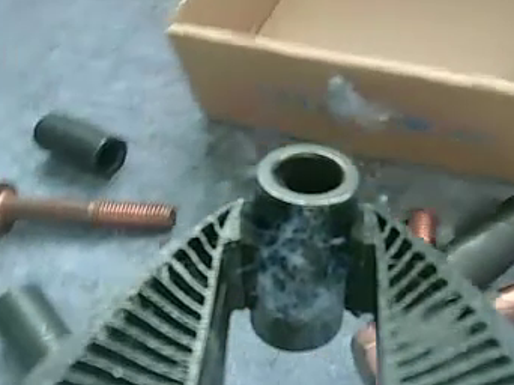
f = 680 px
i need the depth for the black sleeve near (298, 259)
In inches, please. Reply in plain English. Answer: The black sleeve near (298, 259) has a depth from the camera of 4.3in.
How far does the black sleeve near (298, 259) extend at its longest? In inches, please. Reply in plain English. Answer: The span of the black sleeve near (298, 259) along its longest direction is 1.4in.
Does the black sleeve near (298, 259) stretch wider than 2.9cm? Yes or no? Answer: No
